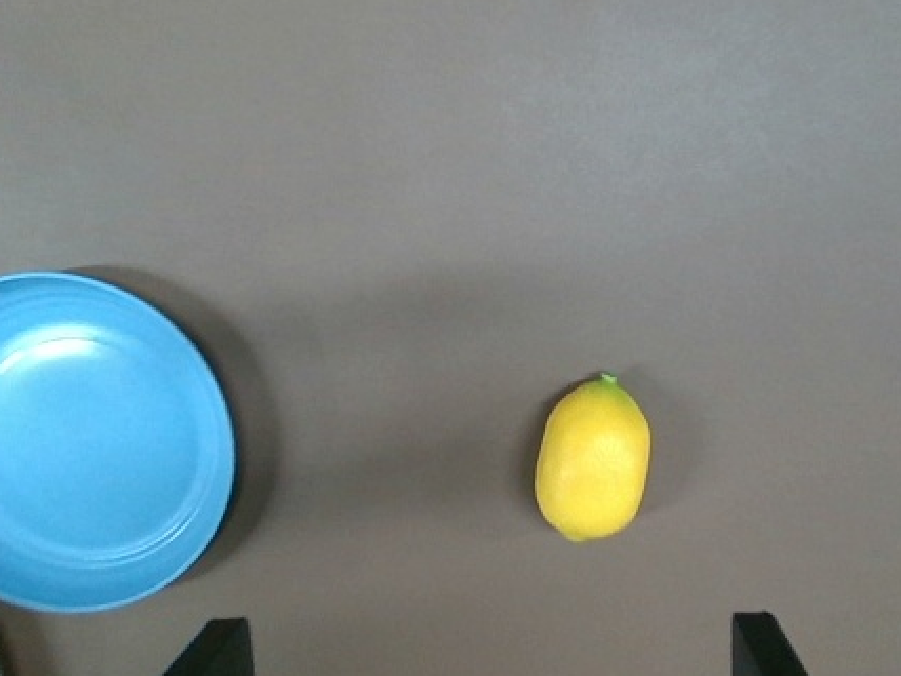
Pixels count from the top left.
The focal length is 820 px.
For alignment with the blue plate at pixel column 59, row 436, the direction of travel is left.
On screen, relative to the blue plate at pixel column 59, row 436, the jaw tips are lower.
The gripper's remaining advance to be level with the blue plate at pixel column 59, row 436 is 30.7 centimeters.
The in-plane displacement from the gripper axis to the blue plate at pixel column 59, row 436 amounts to 27.1 centimeters to the left and 3.8 centimeters down.
